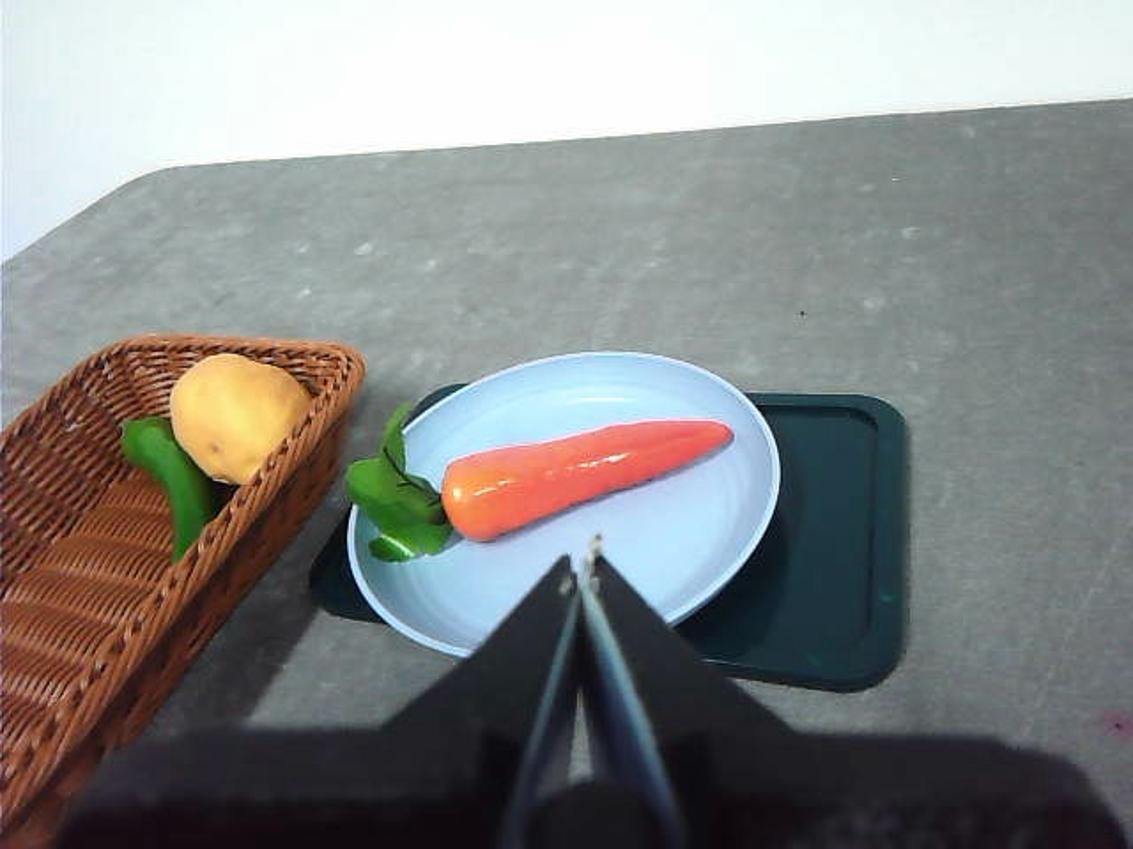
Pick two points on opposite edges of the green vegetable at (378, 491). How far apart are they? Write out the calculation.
Physical size: about 3.4 cm
Opposite edges: (352, 500), (423, 477)
Size in pixels = sqrt((423 - 352)^2 + (500 - 477)^2) = 75 px
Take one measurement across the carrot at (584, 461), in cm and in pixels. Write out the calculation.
Physical size: about 13.0 cm
Opposite edges: (445, 508), (707, 421)
Size in pixels = sqrt((707 - 445)^2 + (508 - 421)^2) = 276 px
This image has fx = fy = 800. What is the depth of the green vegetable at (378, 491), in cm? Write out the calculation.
Distance = focal length * physical size / size in pixels = 800 * 3.4 / 75 = 36.3 cm
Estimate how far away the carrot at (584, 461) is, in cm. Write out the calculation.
Distance = focal length * physical size / size in pixels = 800 * 13.0 / 276 = 37.7 cm
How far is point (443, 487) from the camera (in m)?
0.359
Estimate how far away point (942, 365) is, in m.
0.422
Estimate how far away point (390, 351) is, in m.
0.545
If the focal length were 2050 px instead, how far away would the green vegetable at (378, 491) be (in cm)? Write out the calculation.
Distance = focal length * physical size / size in pixels = 2050 * 3.4 / 75 = 92.9 cm
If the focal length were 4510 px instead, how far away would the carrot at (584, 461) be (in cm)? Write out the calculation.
Distance = focal length * physical size / size in pixels = 4510 * 13.0 / 276 = 212.4 cm
